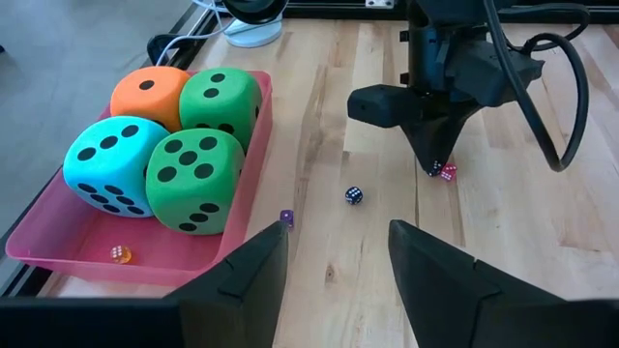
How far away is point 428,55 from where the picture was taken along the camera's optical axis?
10.93 inches

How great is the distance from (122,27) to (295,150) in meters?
2.715

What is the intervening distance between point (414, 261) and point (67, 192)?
36.8 centimetres

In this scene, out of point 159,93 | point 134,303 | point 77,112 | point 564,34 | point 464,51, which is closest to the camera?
point 134,303

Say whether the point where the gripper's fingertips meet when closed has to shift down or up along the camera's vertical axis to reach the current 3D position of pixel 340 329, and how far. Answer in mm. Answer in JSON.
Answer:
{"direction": "down", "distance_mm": 110}

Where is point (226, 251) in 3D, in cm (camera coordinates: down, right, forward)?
(6.4, -7.3, 26.7)

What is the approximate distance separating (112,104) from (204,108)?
108 millimetres

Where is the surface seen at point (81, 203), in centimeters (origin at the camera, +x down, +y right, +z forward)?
(2.9, -25.0, 33.6)

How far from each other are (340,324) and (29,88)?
2634 mm

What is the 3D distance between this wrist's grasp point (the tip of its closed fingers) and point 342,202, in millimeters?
231

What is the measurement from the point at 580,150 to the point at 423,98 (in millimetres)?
230

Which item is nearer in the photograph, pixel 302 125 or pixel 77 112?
pixel 302 125

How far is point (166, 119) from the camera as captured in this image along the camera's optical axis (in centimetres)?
34.1

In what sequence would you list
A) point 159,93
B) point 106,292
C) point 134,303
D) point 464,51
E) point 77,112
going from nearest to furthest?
point 134,303 < point 464,51 < point 106,292 < point 159,93 < point 77,112

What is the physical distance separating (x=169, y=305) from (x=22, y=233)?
340 mm

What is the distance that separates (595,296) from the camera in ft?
0.875

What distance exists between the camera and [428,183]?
13.68 inches

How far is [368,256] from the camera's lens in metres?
0.301

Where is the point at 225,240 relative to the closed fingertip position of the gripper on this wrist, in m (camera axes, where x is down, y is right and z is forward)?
(0.034, -0.083, 0.153)

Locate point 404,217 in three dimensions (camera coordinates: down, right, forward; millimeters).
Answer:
(41, 96, 324)

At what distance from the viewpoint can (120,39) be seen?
2.298 m

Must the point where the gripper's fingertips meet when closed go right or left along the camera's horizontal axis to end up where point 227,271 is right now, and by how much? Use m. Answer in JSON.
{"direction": "left", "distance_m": 0.028}

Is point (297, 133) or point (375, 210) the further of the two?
point (297, 133)

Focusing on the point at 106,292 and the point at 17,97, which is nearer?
the point at 106,292

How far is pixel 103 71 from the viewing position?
2.069m

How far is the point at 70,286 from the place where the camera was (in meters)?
0.303

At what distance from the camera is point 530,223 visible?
0.311 meters
